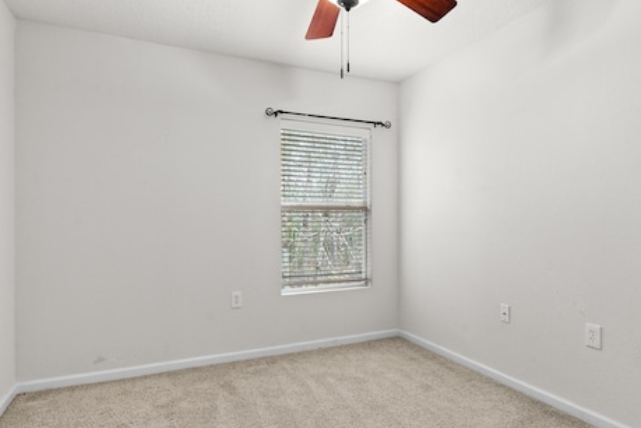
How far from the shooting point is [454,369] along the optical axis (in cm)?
298

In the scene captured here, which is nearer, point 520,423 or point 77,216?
point 520,423

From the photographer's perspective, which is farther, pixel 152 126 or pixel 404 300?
pixel 404 300

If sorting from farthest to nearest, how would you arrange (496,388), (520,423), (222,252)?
(222,252) > (496,388) > (520,423)

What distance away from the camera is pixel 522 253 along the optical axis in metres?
2.61

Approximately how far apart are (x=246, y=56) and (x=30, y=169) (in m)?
1.66

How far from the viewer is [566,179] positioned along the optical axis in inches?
91.8

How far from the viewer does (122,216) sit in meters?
2.98

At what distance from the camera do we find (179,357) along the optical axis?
3.11 metres

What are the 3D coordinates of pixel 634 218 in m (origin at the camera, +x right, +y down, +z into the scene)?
(1.52, 0.03, 1.98)

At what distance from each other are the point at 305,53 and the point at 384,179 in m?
1.28

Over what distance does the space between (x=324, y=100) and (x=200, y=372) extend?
7.68 ft

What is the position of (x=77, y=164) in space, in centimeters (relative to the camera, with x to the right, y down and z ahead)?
(-160, -32, 289)

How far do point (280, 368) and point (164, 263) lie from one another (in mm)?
1126

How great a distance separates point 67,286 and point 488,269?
9.24 feet

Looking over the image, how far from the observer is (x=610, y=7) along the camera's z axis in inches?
83.2

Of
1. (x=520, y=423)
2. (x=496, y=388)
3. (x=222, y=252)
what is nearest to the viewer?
(x=520, y=423)

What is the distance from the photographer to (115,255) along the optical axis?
296 cm

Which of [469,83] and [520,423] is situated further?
[469,83]

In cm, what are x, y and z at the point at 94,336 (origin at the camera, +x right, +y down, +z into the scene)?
(-151, 83, 290)

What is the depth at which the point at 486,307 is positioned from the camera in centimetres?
288

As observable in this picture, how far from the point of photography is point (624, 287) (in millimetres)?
2027

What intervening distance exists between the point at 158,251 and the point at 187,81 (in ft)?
4.10
